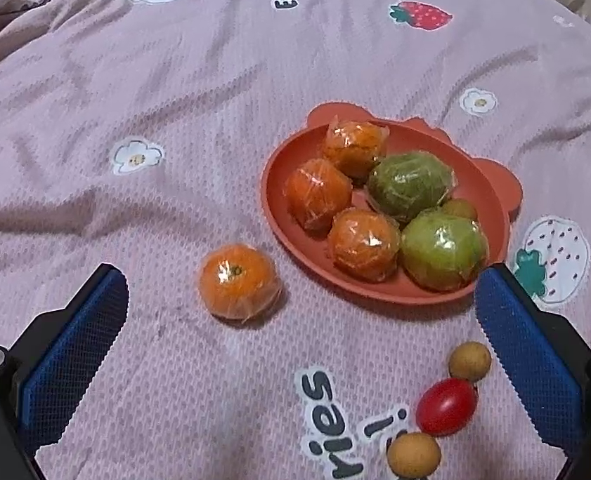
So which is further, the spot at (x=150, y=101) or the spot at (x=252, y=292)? spot at (x=150, y=101)
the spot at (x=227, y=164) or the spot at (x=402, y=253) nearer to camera spot at (x=402, y=253)
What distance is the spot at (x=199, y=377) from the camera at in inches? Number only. 8.1
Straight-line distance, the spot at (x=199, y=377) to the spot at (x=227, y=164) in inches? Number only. 5.4
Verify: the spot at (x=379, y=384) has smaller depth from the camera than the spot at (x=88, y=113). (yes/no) Yes
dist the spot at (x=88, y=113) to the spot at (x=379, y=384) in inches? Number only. 10.1
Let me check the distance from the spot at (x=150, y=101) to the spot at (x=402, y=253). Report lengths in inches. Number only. 7.8
